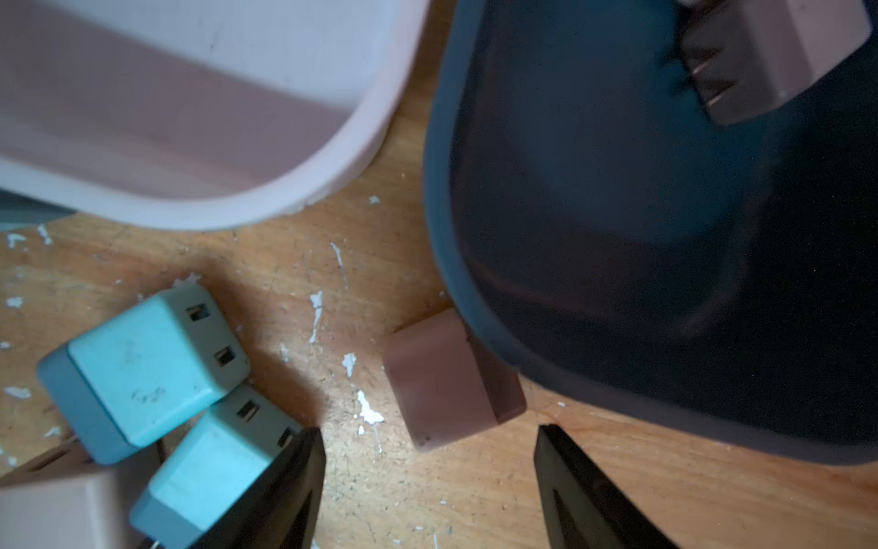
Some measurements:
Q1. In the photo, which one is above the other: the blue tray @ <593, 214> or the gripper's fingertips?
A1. the blue tray @ <593, 214>

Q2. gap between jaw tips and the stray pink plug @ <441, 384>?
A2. 1.9 centimeters

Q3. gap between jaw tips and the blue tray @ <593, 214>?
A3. 11.0 centimeters

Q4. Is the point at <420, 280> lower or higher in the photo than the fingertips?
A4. higher

